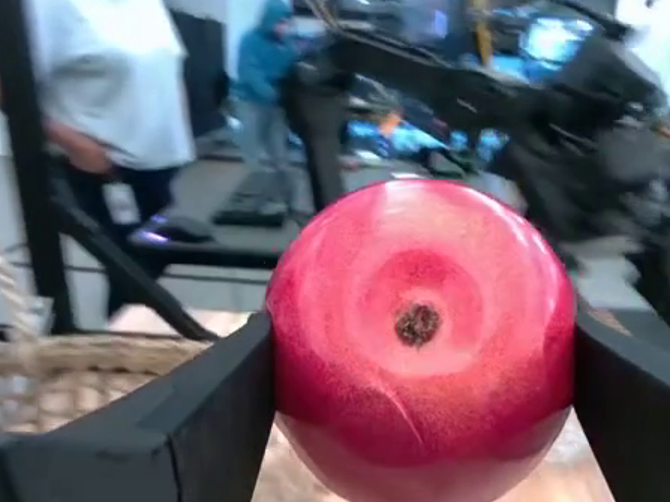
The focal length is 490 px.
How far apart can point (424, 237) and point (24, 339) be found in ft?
1.249

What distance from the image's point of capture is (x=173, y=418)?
0.064 meters

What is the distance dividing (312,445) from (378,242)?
0.041 metres

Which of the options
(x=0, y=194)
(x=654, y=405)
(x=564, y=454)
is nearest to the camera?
(x=654, y=405)

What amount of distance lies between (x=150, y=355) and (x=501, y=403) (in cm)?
37.6

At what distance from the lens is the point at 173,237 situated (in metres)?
0.968

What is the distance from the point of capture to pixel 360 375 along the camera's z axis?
8.7 cm

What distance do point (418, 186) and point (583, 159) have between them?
29.1cm

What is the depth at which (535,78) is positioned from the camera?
1.246 feet

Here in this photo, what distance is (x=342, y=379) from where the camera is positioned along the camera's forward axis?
8.8 centimetres

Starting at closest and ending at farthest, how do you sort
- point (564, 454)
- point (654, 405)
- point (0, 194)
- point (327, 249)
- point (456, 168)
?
point (654, 405) → point (327, 249) → point (564, 454) → point (456, 168) → point (0, 194)

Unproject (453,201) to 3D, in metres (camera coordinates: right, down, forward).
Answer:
(0.025, -0.010, 0.098)

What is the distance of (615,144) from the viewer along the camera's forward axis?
0.319m

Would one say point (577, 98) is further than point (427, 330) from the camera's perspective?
Yes

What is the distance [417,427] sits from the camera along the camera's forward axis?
84 millimetres

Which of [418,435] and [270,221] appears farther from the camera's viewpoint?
[270,221]

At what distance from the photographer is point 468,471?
8.6 cm

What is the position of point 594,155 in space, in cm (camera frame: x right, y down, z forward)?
(18.6, -6.9, 33.1)

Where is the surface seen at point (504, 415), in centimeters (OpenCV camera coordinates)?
(3.0, 2.9, 8.5)

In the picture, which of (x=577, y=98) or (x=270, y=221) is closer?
(x=577, y=98)

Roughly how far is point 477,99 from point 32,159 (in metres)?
0.502

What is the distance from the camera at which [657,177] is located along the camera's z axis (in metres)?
0.309

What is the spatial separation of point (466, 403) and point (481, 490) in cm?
1.9
